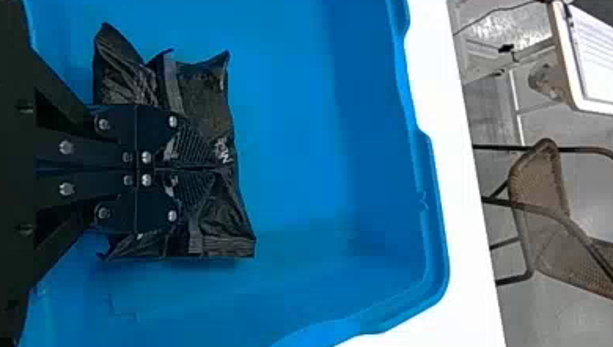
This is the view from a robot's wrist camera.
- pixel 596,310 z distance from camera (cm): 240.9
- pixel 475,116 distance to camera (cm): 182.8
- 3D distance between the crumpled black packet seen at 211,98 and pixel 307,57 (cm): 12.4
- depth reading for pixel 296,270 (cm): 25.8
